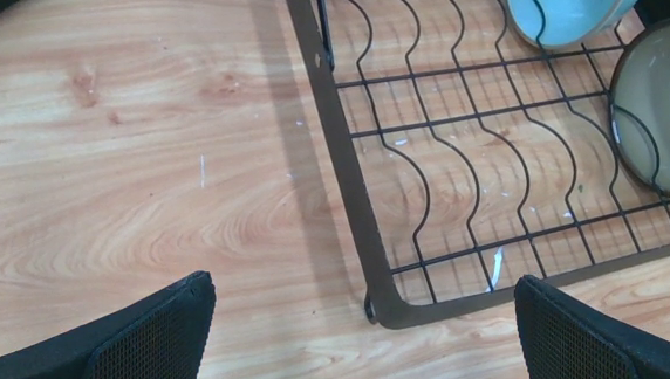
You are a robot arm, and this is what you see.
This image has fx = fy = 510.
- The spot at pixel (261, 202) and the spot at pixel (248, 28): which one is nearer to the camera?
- the spot at pixel (261, 202)
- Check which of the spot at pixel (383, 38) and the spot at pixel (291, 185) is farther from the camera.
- the spot at pixel (383, 38)
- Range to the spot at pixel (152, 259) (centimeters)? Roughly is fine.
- 30 centimeters
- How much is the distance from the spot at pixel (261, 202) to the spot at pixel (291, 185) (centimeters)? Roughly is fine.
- 2 centimeters
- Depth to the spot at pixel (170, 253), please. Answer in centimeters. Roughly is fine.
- 30 centimeters
